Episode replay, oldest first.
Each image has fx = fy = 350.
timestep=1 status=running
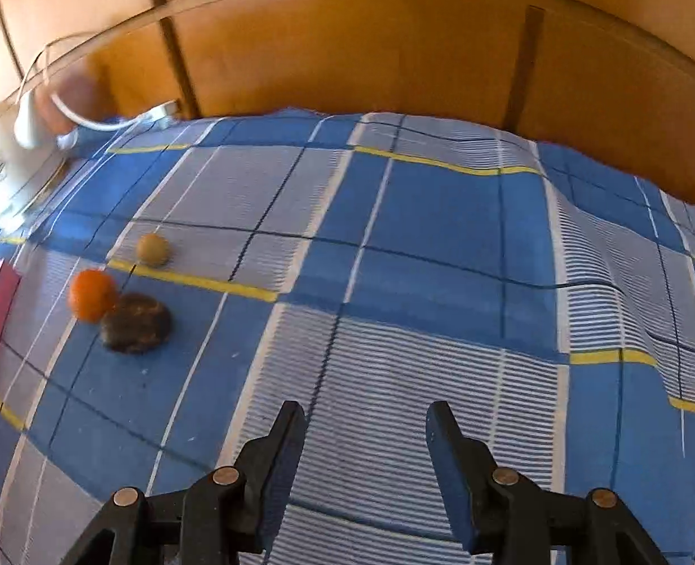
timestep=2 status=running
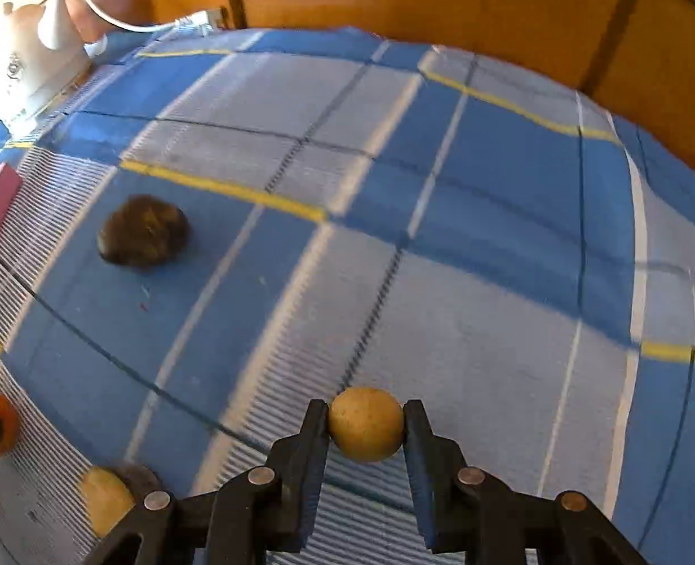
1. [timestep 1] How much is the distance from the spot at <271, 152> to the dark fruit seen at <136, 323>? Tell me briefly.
~0.195 m
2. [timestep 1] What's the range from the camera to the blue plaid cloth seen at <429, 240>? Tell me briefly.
Roughly 0.226 m from the viewpoint.
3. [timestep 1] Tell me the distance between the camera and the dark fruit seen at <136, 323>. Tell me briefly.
Depth: 0.179 m.
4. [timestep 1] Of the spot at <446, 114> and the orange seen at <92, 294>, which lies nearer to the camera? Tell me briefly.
Going with the orange seen at <92, 294>.
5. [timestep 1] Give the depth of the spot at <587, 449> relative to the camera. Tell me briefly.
Around 0.137 m.
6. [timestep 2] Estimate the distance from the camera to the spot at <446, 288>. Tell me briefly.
0.151 m, roughly.
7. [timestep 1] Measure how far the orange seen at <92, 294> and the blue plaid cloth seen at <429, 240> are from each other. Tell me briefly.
0.234 m or so.
